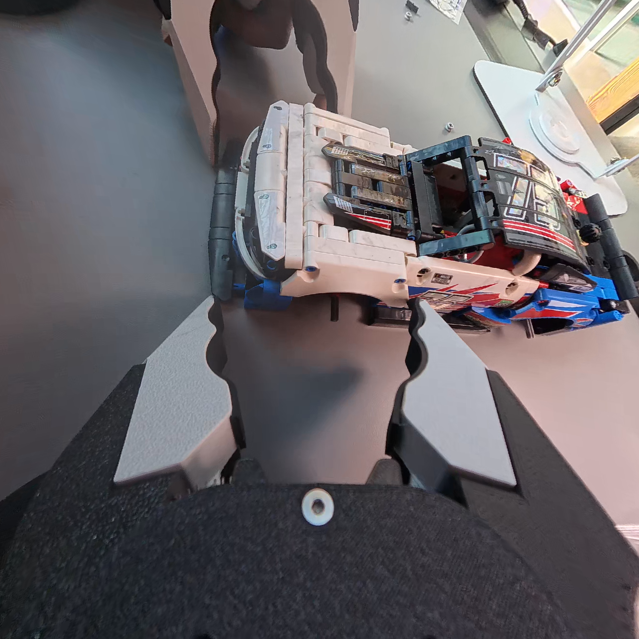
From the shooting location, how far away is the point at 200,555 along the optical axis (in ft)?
0.143

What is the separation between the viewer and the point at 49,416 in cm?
11.6

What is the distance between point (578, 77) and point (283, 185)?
3.642m

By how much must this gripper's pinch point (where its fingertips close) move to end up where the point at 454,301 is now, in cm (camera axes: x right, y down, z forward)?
(8.2, 0.3, 1.0)

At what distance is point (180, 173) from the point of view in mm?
168

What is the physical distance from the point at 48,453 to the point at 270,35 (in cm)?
28.8

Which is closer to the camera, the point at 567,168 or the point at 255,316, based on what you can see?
the point at 255,316

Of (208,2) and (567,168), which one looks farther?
(567,168)

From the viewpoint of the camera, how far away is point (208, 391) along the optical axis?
7.7 centimetres

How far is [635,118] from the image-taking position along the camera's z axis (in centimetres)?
236.7

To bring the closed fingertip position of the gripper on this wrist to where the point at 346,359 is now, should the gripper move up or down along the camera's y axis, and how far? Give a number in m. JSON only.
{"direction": "down", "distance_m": 0.039}

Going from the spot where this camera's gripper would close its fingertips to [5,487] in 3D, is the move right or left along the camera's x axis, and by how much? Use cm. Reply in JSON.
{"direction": "left", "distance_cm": 12.3}

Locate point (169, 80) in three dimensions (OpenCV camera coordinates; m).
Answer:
(-0.104, -0.166, 0.186)

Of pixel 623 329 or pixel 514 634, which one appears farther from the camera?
pixel 623 329

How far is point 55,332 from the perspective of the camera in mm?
125

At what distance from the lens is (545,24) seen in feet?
7.918

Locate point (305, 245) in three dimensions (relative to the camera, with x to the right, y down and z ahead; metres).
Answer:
(-0.007, -0.035, 0.125)

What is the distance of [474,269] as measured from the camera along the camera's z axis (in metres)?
0.143

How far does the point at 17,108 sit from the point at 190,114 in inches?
3.55

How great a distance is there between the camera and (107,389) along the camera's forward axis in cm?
12.5

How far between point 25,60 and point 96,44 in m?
0.043

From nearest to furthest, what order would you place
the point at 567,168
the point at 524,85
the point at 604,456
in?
the point at 604,456, the point at 567,168, the point at 524,85

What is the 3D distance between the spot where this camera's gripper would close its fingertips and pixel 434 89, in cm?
29.2

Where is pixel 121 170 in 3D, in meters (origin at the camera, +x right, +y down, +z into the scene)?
(-0.116, -0.088, 0.157)

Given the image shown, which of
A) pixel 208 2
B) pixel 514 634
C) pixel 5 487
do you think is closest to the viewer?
pixel 514 634

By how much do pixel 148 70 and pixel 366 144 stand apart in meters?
0.162

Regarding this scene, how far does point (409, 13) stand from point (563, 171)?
254mm
